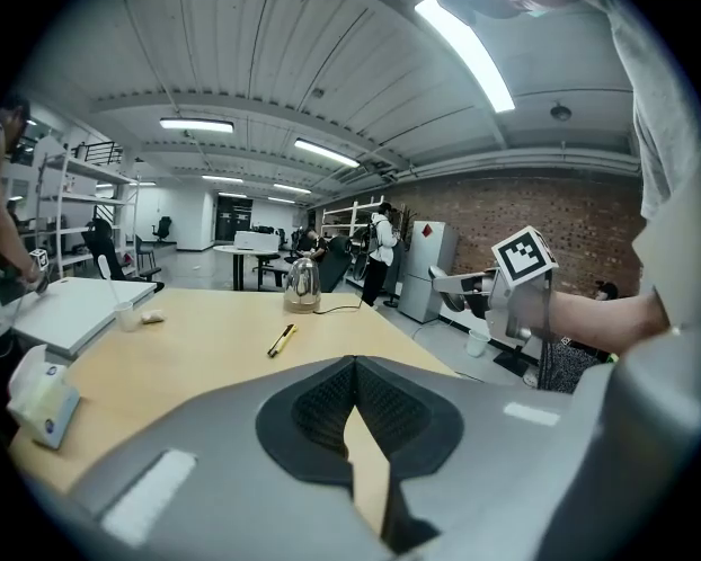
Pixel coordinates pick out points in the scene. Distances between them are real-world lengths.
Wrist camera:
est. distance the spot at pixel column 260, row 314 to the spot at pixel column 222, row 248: 7.1 ft
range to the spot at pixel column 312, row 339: 1.7 ft
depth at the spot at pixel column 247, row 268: 12.9 ft
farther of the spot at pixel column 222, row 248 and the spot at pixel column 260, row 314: The spot at pixel column 222, row 248
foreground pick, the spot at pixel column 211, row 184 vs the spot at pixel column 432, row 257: The spot at pixel column 432, row 257
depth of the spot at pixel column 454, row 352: 5.9 ft
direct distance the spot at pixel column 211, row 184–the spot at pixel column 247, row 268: 11.6 ft
